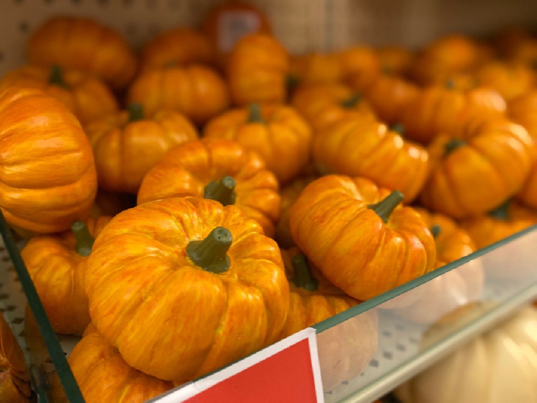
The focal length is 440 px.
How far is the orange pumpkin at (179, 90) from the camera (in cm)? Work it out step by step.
Endpoints: (133, 83), (229, 103)
Actual size ≈ 7.9 cm
Size in the image = sqrt((229 - 133)^2 + (103 - 83)^2) = 98 px
Depth = focal length * actual size / size in the image = 440 * 7.9 / 98 = 35.5 cm
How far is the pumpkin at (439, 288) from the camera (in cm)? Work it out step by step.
Endpoints: (384, 309), (482, 259)
Actual size ≈ 6.1 cm
Size in the image = sqrt((482 - 384)^2 + (309 - 259)^2) = 110 px
Depth = focal length * actual size / size in the image = 440 * 6.1 / 110 = 24.4 cm
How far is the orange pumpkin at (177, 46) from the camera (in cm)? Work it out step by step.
Endpoints: (142, 55), (213, 48)
Actual size ≈ 6.3 cm
Size in the image = sqrt((213 - 142)^2 + (55 - 48)^2) = 71 px
Depth = focal length * actual size / size in the image = 440 * 6.3 / 71 = 39.0 cm
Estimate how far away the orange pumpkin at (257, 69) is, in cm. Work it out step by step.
Endpoints: (260, 33), (260, 103)
Actual size ≈ 5.9 cm
Size in the image = 103 - 33 = 70 px
Depth = focal length * actual size / size in the image = 440 * 5.9 / 70 = 37.1 cm
